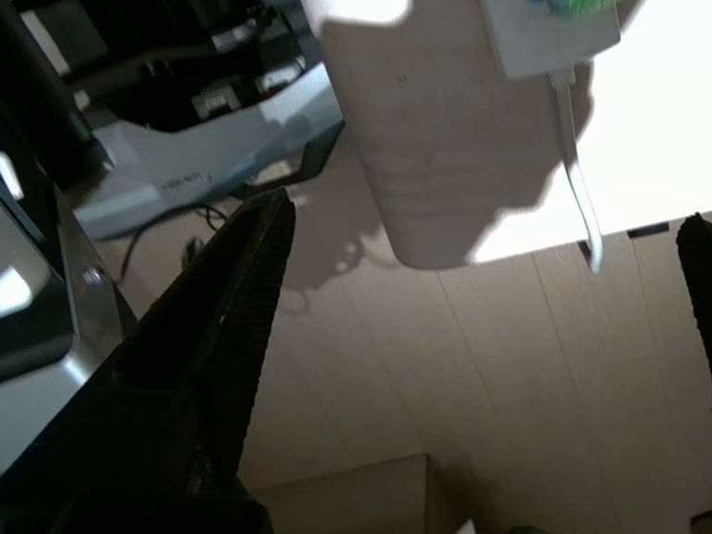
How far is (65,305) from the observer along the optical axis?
32.8cm

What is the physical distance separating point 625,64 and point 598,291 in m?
1.127

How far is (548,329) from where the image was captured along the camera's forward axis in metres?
1.393

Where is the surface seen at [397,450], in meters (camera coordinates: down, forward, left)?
(0.530, 1.738, -0.124)

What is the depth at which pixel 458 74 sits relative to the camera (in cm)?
28.6

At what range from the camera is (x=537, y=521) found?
183.6cm

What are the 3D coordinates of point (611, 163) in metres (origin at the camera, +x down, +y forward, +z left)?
(-0.055, 0.300, -0.136)

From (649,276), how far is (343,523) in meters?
1.055

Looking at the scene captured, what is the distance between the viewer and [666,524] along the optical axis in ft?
5.714

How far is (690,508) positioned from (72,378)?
1.899m

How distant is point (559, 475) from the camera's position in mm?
1692

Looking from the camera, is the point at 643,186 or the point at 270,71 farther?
the point at 270,71

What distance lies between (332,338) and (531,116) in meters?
1.263

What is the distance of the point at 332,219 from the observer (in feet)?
4.326

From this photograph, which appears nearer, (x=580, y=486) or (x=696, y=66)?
(x=696, y=66)

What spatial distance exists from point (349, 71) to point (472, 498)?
1763 mm

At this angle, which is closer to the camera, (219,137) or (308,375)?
(219,137)

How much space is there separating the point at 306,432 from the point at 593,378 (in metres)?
0.811

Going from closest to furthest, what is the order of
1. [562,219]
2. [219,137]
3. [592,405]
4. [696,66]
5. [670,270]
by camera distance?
[696,66]
[562,219]
[219,137]
[670,270]
[592,405]

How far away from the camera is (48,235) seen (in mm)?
327

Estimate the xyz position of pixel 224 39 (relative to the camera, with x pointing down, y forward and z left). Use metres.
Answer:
(-0.330, 0.883, 0.187)

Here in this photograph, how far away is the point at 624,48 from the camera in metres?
0.266

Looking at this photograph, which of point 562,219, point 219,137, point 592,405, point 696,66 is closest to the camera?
point 696,66
